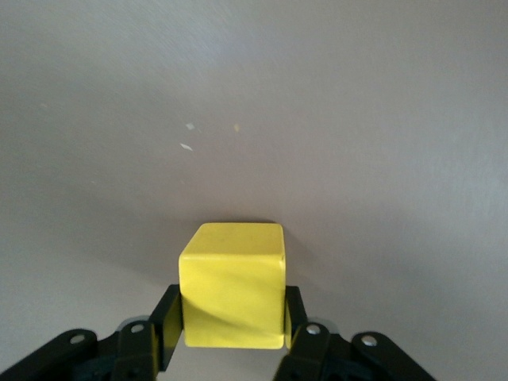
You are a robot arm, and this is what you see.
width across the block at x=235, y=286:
5 cm
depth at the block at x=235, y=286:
14 cm
